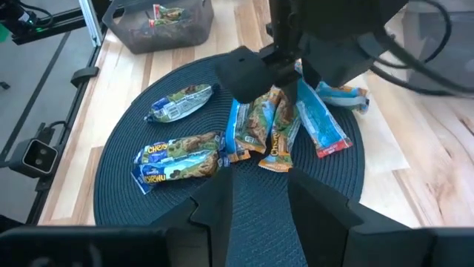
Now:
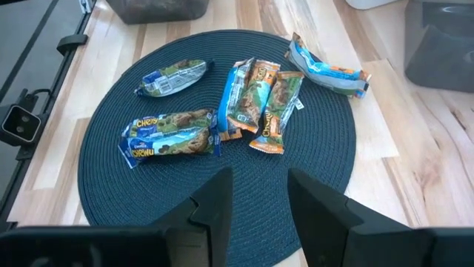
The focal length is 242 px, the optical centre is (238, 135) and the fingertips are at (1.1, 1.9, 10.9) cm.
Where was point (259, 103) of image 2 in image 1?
[265, 123]
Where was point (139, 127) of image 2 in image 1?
[150, 153]
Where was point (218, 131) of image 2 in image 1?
[226, 153]
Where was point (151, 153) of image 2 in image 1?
[163, 178]
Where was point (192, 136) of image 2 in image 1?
[201, 159]
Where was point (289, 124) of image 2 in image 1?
[297, 142]
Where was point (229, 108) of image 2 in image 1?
[236, 130]
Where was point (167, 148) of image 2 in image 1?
[178, 173]
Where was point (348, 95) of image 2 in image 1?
[352, 110]
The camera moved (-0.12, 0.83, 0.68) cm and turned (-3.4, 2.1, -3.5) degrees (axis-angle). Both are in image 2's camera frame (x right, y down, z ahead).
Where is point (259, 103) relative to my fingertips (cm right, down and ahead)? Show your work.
Same point in image 1: (265, 123)
Lens distortion: small
Without the rotation = (265, 123) rotated by (3.4, -2.1, 3.5) degrees = (257, 110)
Shift in y = 110 - 103 = 7 px, too small to triangulate
Estimated depth ≈ 31.4 cm
Right of the camera = (x - centre x) · depth / focal length = (259 - 238) · 31.4 / 242 = 2.7 cm
Down from the camera = (y - centre y) · depth / focal length = (103 - 135) · 31.4 / 242 = -4.2 cm
Offset = (right, down, depth) - fingertips = (2.7, -4.2, 31.4) - (1.1, 1.9, 10.9) = (1.6, -6.1, 20.5) cm
If I closed now, would that point be between the fingertips? no
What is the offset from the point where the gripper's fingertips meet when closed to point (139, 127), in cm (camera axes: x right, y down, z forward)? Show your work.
Same point in image 1: (150, 153)
Lens distortion: small
Without the rotation = (150, 153) rotated by (3.4, -2.1, 3.5) degrees = (139, 133)
Shift in y = 133 - 127 = 6 px, too small to triangulate
Estimated depth ≈ 32.7 cm
Right of the camera = (x - centre x) · depth / focal length = (139 - 238) · 32.7 / 242 = -13.4 cm
Down from the camera = (y - centre y) · depth / focal length = (127 - 135) · 32.7 / 242 = -1.1 cm
Offset = (right, down, depth) - fingertips = (-13.4, -1.1, 32.7) - (1.1, 1.9, 10.9) = (-14.5, -3.0, 21.8) cm
If I closed now, would that point be between the fingertips? no
